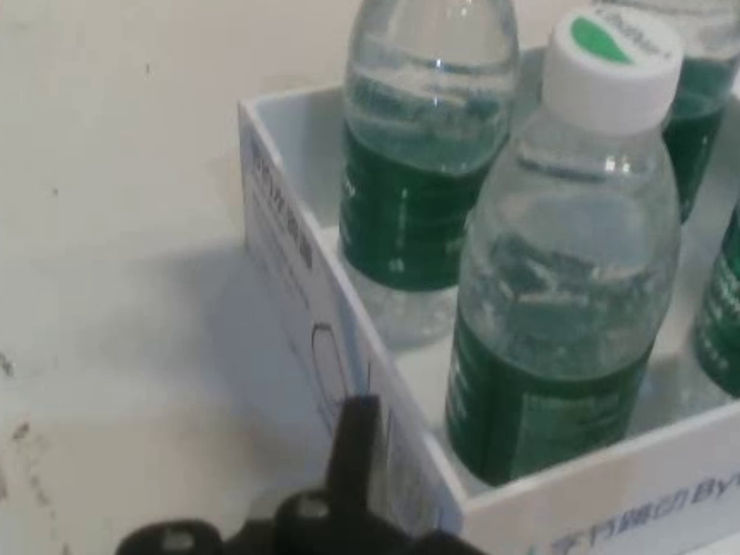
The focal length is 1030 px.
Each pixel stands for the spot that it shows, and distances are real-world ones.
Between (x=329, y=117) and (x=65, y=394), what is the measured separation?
14.5 cm

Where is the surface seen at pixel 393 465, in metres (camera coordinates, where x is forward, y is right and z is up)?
(0.321, 0.007, -0.058)

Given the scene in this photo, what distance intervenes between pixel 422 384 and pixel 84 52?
279mm

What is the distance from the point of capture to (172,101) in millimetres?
524

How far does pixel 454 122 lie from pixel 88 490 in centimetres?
17.8

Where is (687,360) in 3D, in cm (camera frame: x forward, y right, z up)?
(38.5, 11.9, -3.1)

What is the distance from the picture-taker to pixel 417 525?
31.1 cm

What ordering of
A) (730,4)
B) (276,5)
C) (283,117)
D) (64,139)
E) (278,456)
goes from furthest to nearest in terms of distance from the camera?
(276,5), (64,139), (283,117), (278,456), (730,4)

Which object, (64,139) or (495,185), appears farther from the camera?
(64,139)

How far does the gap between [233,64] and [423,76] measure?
0.810ft

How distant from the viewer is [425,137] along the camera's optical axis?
1.109ft

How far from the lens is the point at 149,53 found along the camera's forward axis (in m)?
0.55

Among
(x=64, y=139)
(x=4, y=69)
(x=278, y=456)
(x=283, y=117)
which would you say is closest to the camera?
(x=278, y=456)

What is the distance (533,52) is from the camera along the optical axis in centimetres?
43.6

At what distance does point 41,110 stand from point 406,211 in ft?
0.78

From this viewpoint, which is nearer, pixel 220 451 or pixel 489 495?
pixel 489 495

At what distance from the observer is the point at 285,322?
16.36 inches

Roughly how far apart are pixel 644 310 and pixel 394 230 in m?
0.12

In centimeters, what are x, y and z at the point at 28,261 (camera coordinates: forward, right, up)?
(44.1, -14.2, 0.7)

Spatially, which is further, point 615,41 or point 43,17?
point 43,17

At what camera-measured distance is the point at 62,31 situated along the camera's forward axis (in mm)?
563

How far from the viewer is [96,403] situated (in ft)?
1.28

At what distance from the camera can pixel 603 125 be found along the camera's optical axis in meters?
0.24
